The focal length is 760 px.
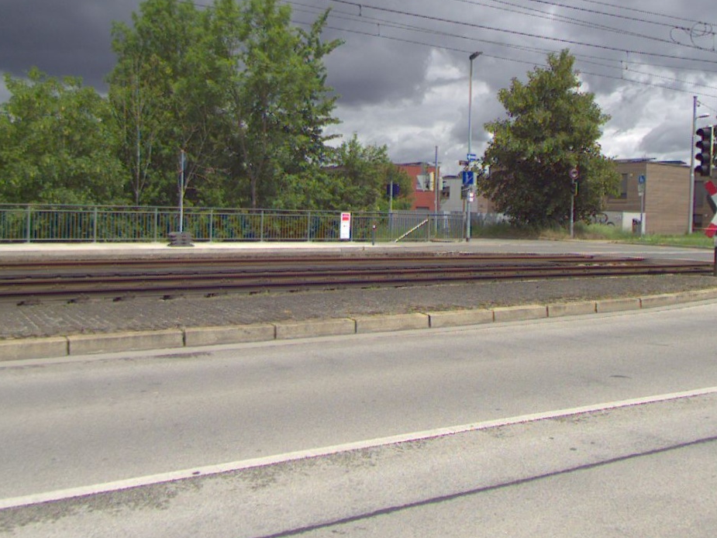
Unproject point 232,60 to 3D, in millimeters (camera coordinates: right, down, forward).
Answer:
(-5106, -8078, 30166)

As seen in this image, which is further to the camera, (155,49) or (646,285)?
(155,49)

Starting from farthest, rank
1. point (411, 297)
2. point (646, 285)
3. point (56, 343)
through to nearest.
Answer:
point (646, 285)
point (411, 297)
point (56, 343)

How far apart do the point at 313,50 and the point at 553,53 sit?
46.5 feet

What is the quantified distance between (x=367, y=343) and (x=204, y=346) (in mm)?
1820

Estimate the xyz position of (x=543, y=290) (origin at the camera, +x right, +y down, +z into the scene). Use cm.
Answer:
(297, 32, 1255)

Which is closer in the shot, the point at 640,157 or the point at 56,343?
the point at 56,343

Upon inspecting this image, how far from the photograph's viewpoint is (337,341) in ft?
28.3

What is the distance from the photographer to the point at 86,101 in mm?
27027

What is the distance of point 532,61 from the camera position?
133ft

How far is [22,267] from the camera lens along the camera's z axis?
12714 mm

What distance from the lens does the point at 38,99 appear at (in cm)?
2490

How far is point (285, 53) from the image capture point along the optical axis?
29.7m

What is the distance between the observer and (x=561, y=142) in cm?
4022

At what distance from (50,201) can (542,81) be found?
26.1 meters

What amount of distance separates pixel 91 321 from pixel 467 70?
28569 mm

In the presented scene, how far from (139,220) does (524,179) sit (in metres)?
20.6

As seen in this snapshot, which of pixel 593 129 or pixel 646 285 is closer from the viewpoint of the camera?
pixel 646 285

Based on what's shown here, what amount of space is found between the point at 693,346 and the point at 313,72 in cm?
2781

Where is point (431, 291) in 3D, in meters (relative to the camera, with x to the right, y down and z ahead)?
(1.12, 0.32, 12.03)

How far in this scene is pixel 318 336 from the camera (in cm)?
891

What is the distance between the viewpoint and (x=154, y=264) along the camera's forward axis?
14.1 metres

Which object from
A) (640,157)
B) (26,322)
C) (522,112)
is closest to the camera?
(26,322)
